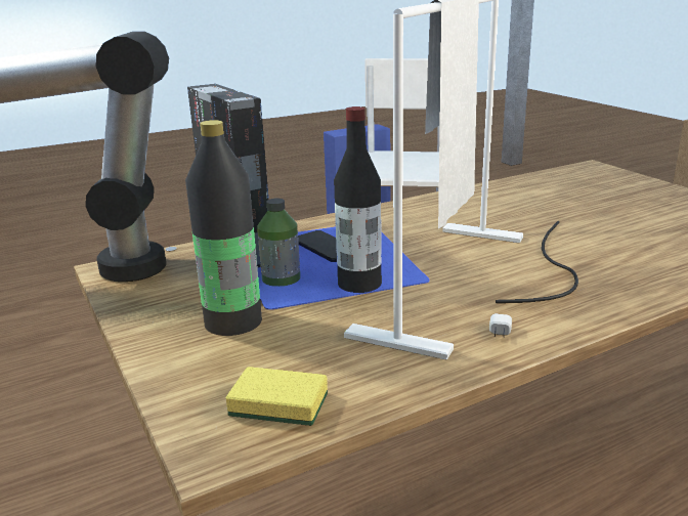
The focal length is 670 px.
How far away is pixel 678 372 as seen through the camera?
82.60 inches

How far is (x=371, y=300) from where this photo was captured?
3.643 ft

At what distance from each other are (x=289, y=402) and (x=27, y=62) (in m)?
0.686

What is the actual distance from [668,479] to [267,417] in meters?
1.296

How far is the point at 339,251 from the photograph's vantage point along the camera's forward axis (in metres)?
1.122

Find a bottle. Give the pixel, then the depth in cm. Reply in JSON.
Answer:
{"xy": [278, 246], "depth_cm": 113.5}

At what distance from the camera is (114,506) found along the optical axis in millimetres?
1678

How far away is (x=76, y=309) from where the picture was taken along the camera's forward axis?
8.690 feet

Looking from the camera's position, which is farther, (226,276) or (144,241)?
(144,241)

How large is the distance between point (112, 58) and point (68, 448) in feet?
4.047

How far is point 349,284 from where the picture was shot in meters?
1.130

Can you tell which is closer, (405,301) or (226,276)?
(226,276)

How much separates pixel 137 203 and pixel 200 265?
239 millimetres

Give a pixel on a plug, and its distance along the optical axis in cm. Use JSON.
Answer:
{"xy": [501, 325], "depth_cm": 98.3}

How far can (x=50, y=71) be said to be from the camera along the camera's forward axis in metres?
1.071

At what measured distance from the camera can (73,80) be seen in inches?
42.55

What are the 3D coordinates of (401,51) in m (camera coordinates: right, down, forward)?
(0.070, -0.249, 0.811)

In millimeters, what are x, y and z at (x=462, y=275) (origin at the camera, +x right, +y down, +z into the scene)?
(210, 32, 1185)

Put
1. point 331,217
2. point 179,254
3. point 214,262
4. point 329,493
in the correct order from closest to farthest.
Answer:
1. point 214,262
2. point 179,254
3. point 331,217
4. point 329,493
